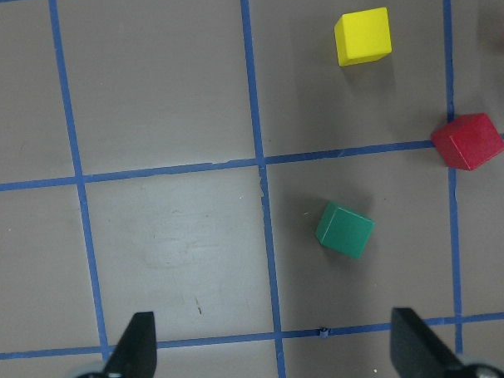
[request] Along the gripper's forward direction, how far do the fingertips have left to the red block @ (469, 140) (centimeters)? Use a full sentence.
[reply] Counting only the direction the gripper points, the red block @ (469, 140) is ahead of the jaw tips by 28.9 centimeters.
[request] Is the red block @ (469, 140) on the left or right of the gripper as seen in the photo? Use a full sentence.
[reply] The lateral correction needed for the red block @ (469, 140) is to the right.
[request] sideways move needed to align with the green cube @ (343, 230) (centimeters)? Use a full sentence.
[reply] I need to move sideways to line up with the green cube @ (343, 230), and the move is 10.7 centimeters right.
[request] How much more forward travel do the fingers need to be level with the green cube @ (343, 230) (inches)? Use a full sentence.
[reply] The fingertips would come level with the green cube @ (343, 230) after a forward move of 11.5 inches.
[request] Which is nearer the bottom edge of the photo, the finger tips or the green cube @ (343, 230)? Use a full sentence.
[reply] The finger tips are closer to the bottom edge than the green cube @ (343, 230).
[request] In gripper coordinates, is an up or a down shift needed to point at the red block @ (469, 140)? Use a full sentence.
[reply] To aim directly at the red block @ (469, 140), the end effector must shift, in its own frame, up.
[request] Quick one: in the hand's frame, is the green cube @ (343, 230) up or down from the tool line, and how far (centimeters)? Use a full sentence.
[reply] The gripper's vertical error to the green cube @ (343, 230), expressed in its own frame, is 3.5 centimeters down.
